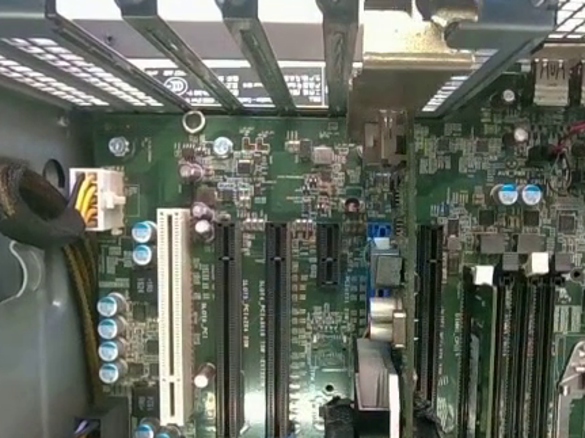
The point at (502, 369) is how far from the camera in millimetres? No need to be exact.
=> 212 millimeters
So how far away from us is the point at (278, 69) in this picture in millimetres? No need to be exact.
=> 156 millimeters
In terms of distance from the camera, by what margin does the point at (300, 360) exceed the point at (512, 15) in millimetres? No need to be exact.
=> 113 millimeters
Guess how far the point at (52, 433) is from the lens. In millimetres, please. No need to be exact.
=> 203 millimeters
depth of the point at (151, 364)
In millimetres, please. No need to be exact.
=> 224 millimeters
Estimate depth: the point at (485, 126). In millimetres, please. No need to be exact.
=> 212 millimeters
